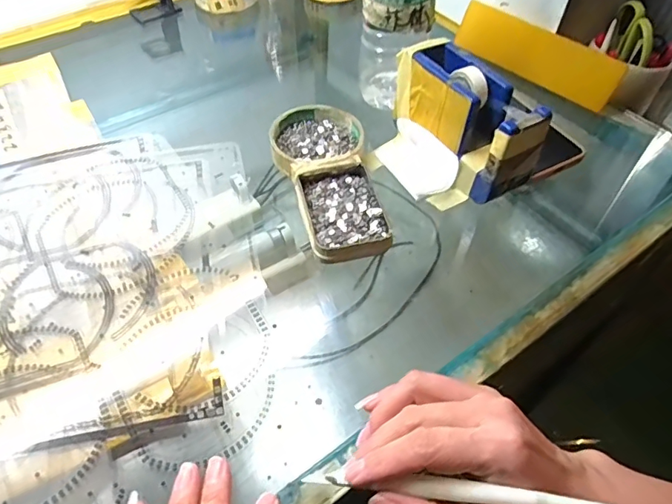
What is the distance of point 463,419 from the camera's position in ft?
0.816

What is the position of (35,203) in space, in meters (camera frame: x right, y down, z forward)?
(-0.240, -0.039, 0.388)

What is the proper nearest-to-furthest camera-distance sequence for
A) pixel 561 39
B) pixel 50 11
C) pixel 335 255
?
pixel 335 255 < pixel 561 39 < pixel 50 11

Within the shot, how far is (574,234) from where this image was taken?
62.1 cm

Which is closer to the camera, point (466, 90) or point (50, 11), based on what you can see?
point (466, 90)

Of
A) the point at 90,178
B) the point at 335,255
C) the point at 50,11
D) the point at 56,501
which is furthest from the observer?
the point at 50,11

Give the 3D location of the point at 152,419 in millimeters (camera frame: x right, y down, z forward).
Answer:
(-106, 96, 280)

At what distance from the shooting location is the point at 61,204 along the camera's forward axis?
1.272ft

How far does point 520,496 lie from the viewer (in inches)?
8.89

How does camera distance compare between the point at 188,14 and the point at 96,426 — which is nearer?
the point at 96,426

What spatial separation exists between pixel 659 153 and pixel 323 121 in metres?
0.337

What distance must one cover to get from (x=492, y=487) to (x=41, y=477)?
23.3cm

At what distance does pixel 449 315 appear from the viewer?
0.580m

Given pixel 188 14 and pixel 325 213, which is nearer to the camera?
pixel 325 213

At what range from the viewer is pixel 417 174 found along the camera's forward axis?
0.417 metres

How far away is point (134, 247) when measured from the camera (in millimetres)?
357

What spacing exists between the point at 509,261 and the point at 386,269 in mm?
166

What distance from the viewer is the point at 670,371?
1443 millimetres

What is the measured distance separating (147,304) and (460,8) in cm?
52.5

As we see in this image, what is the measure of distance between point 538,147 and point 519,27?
23.8cm

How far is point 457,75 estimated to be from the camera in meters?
0.396

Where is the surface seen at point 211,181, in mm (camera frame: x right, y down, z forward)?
(-103, -59, 403)

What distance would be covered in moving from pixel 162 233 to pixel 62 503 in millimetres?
184
